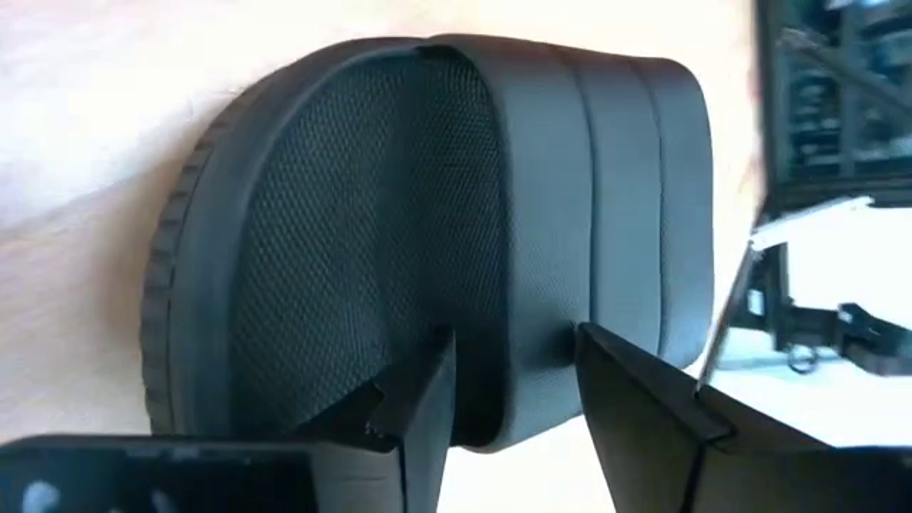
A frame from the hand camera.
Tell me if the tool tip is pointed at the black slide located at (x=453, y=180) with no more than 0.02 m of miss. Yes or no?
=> no
